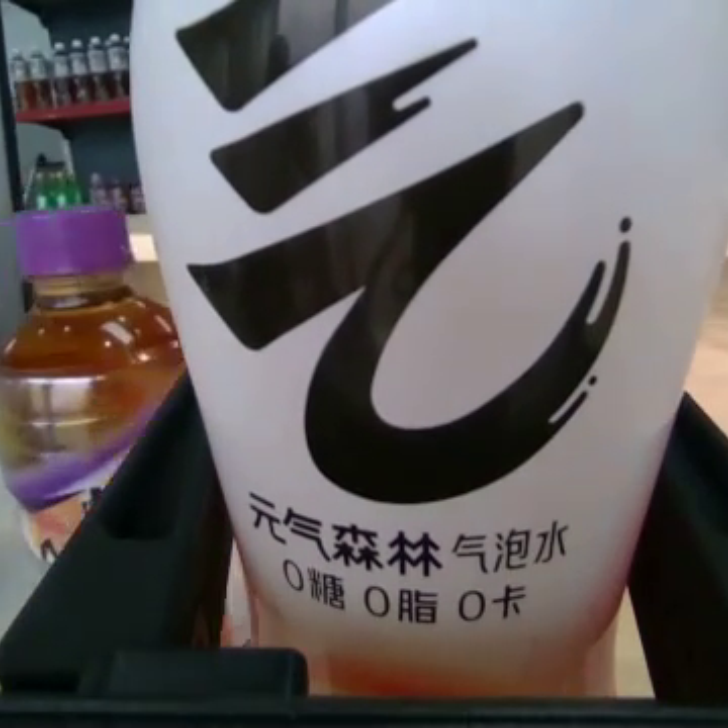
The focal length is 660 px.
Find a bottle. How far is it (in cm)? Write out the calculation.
Location: (85, 367)
Edge pixels: (44, 556), (116, 214)
Apparent span = sqrt((116 - 44)^2 + (556 - 214)^2) = 349 px
Physical span: about 9.5 cm
Distance = focal length * physical span / apparent span = 660 * 9.5 / 349 = 18.0 cm
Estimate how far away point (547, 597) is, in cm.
7.9
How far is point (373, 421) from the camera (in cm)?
6.6
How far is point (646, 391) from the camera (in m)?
0.070
